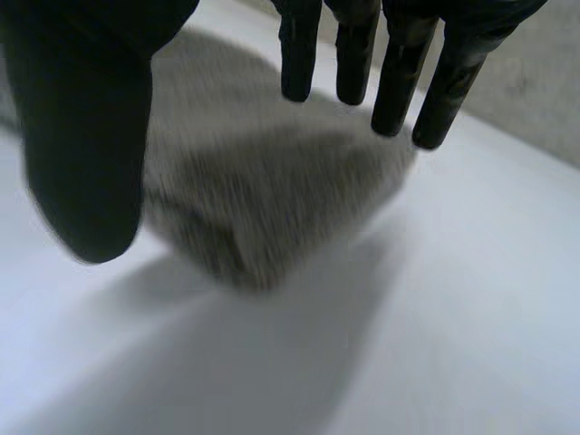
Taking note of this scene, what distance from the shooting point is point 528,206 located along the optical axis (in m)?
0.434

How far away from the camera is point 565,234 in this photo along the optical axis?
413 millimetres

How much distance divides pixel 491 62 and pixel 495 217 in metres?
0.307

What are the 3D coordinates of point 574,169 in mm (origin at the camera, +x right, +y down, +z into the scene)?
(437, -68, 538)

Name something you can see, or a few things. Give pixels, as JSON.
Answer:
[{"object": "towel", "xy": [262, 189]}]

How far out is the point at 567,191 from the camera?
1.593 feet

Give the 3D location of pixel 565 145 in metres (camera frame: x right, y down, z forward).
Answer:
(0.427, -0.106, 0.541)

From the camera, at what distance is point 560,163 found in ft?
1.776

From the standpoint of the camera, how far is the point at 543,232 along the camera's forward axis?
40.3cm

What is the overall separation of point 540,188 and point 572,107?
0.521 feet

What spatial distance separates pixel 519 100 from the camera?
555mm

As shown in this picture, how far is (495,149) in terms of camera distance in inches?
20.44

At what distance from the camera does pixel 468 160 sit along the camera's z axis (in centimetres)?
46.8

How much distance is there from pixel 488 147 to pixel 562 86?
14.5cm

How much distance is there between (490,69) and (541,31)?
76 millimetres
